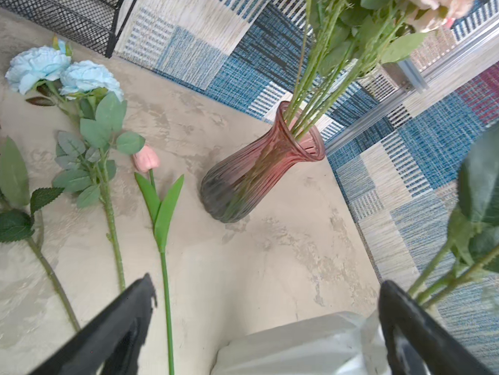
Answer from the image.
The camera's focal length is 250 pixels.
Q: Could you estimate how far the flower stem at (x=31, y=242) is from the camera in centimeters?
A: 26.4 cm
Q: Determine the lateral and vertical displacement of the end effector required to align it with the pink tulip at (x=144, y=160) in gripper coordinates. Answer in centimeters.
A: Left: 18.7 cm / down: 9.3 cm
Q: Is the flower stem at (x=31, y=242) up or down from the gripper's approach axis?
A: Down
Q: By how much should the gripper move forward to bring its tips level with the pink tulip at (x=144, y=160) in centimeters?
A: 27.2 cm
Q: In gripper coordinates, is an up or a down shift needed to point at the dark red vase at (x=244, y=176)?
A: Down
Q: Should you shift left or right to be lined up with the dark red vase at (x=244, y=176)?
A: Left
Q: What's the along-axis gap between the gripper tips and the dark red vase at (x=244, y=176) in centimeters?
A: 27.8 cm
